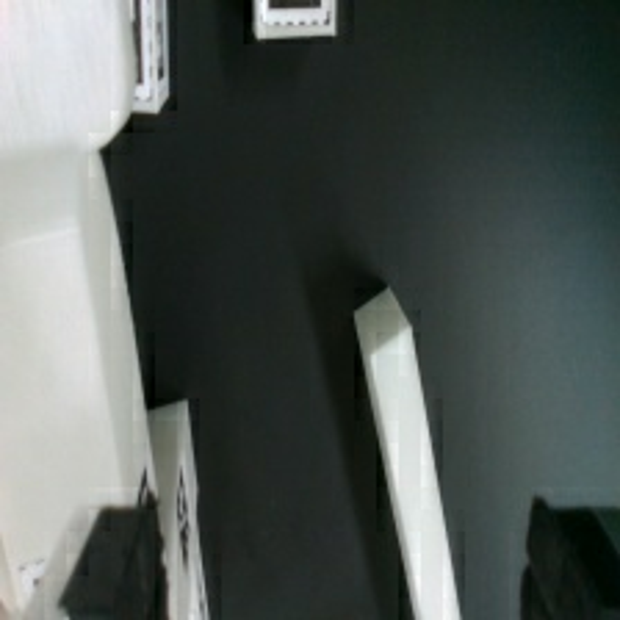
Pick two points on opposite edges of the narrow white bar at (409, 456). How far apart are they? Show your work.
Real size ~ 2.5 cm
Opposite edges: (382, 462), (433, 451)
Size in the image = sqrt((433 - 382)**2 + (462 - 451)**2) = 52 px
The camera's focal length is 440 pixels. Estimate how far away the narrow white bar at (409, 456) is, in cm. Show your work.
Depth = focal length * real size / size in the image = 440 * 2.5 / 52 = 21.2 cm
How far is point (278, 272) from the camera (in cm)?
21.7
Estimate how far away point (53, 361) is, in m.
0.106
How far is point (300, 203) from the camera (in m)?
0.212
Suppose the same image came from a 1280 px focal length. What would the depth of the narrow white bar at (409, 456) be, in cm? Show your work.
Depth = focal length * real size / size in the image = 1280 * 2.5 / 52 = 61.5 cm
